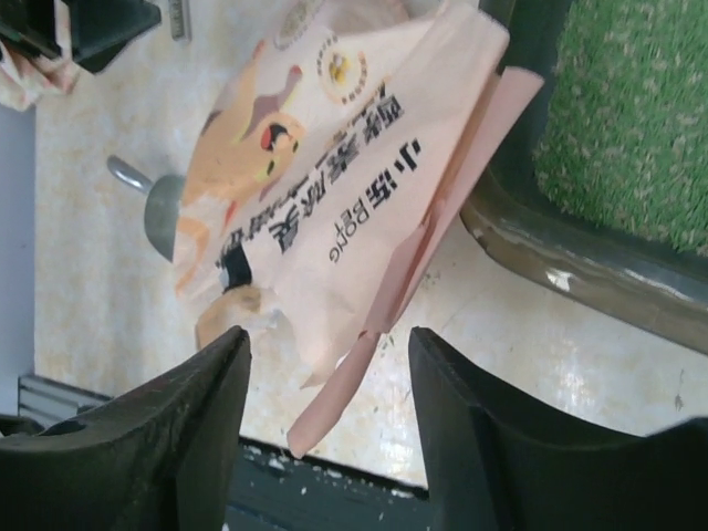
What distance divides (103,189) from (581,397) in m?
0.592

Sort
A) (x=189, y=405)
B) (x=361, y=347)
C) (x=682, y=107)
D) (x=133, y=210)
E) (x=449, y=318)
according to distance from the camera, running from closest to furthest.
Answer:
(x=189, y=405) → (x=361, y=347) → (x=682, y=107) → (x=449, y=318) → (x=133, y=210)

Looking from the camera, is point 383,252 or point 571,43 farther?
point 571,43

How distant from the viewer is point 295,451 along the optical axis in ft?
0.642

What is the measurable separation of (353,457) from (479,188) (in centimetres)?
24.2

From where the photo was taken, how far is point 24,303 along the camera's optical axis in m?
0.762

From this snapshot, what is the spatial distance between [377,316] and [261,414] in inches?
11.41

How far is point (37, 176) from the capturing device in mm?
727

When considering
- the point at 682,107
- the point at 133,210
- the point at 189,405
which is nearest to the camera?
the point at 189,405

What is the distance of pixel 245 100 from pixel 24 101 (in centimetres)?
56.9

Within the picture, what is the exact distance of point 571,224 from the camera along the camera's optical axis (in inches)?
11.30

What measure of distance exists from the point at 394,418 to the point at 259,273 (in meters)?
0.168

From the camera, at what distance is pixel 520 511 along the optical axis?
0.200 feet

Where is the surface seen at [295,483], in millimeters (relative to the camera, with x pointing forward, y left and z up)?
(415, 51, -191)

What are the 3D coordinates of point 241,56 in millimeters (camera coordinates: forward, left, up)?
(466, 110, 204)

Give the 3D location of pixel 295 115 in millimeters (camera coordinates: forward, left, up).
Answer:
(319, 39, 100)

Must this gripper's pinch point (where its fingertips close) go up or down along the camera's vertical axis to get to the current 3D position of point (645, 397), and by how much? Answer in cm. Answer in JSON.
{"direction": "down", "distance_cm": 5.3}

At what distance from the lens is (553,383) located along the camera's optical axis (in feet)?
0.982

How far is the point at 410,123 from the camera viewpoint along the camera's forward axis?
0.676ft

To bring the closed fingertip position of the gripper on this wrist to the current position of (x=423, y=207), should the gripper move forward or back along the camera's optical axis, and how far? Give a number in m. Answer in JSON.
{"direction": "forward", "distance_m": 0.043}

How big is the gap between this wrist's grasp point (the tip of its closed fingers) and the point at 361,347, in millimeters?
49

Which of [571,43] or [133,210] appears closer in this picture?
[571,43]

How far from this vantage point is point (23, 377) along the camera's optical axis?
2.445ft

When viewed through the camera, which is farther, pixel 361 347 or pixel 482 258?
pixel 482 258

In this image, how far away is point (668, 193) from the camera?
260 millimetres

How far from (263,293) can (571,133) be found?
0.677 feet

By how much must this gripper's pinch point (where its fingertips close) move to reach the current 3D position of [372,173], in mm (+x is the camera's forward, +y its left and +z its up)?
(67, -15, 63)
